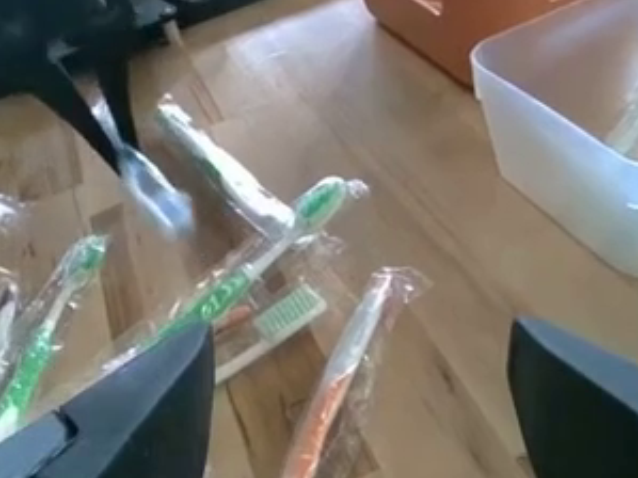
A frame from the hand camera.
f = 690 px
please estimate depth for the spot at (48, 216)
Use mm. 414 millimetres
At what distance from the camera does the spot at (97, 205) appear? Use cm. 41.1 centimetres
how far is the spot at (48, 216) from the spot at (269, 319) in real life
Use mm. 186 millimetres
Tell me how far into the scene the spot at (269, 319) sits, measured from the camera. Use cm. 30.5 centimetres
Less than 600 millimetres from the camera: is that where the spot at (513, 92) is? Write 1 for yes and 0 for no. 1
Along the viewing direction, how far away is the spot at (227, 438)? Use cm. 26.9 centimetres
